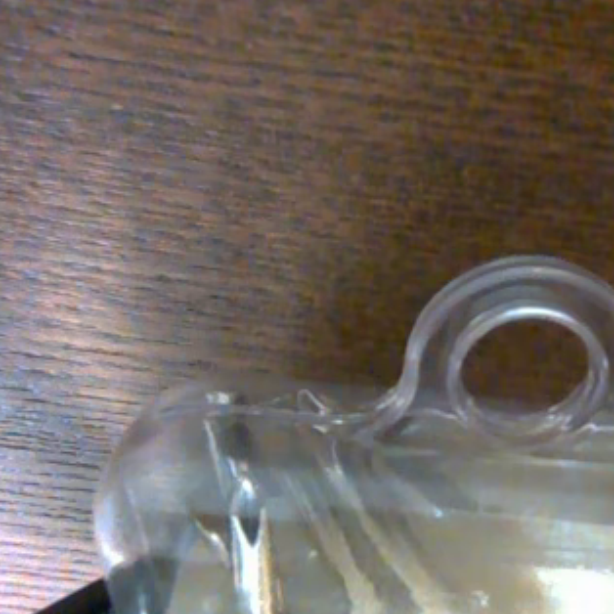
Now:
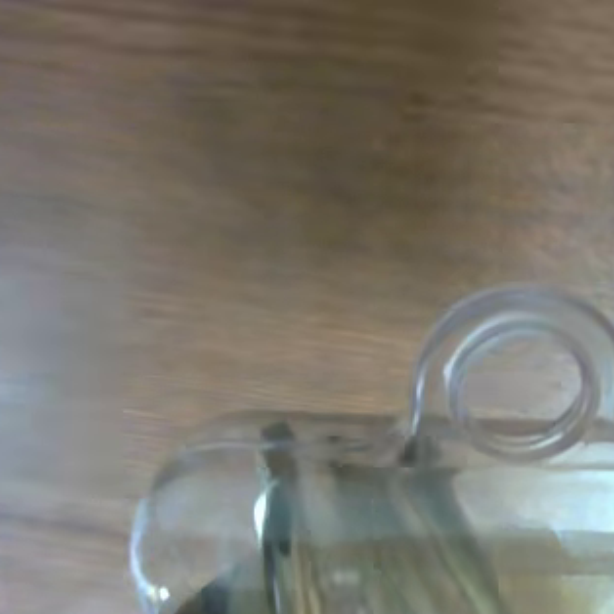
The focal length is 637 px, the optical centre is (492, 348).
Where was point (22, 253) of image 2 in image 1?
out of view
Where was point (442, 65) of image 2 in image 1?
out of view
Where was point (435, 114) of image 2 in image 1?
out of view
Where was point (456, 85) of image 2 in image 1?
out of view
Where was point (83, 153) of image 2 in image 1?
out of view
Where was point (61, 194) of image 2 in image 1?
out of view
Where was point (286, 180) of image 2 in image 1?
out of view
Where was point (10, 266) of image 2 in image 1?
out of view
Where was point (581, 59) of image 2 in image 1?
out of view
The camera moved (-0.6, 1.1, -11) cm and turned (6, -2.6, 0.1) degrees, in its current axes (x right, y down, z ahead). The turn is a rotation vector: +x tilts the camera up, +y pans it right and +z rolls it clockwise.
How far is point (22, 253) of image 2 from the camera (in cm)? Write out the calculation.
Same point in image 1: out of view, so can't triangulate
Depth by eye ≈ 18.6 cm
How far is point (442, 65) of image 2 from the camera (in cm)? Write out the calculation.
Same point in image 1: out of view, so can't triangulate
Depth by eye ≈ 16.1 cm
